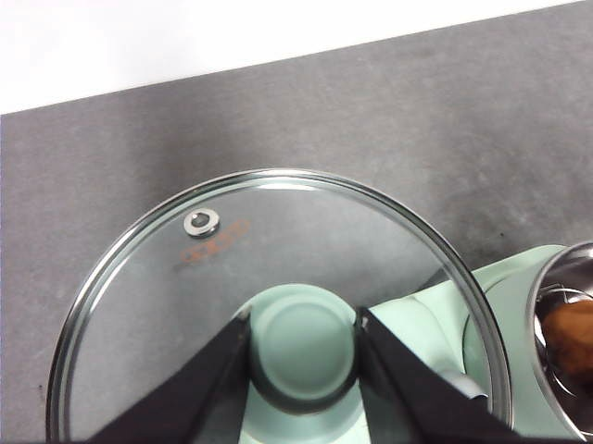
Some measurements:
<question>Verify: the spot at <112, 85> has smaller depth from the camera than the spot at <395, 363>. True or false?</question>
<answer>false</answer>
<question>I need the actual distance from the spot at <6, 306> to the spot at <106, 301>, not the on-screen one. Use cm.</question>
<answer>28.7 centimeters</answer>
<question>Please tell me the depth of the spot at <175, 242> as seen from the camera. Use cm.</question>
<answer>16.0 centimeters</answer>
<question>how far away is the spot at <106, 301> from the camera in this shot
Use cm.</question>
<answer>15.0 centimeters</answer>
<question>distance from camera to the spot at <92, 203>? Use cm.</question>
<answer>41.1 centimeters</answer>
